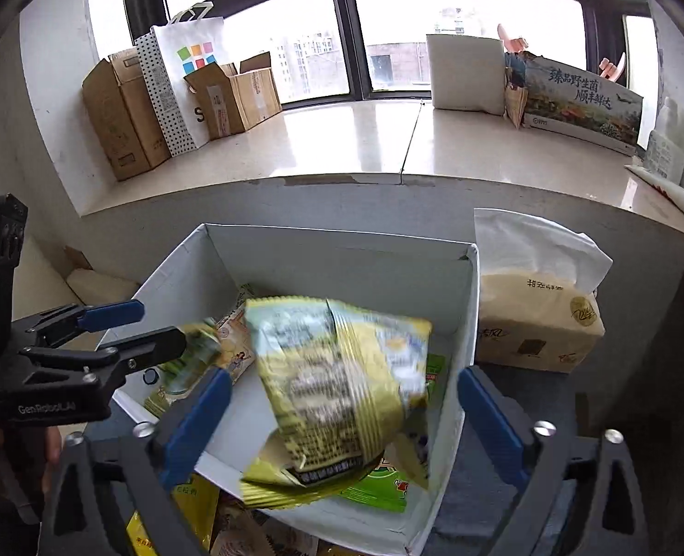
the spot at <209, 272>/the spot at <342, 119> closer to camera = The spot at <209, 272>
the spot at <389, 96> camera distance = 67.4 centimetres
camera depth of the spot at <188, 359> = 19.9 centimetres
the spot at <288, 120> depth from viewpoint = 61.7 centimetres
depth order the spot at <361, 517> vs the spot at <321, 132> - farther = The spot at <321, 132>
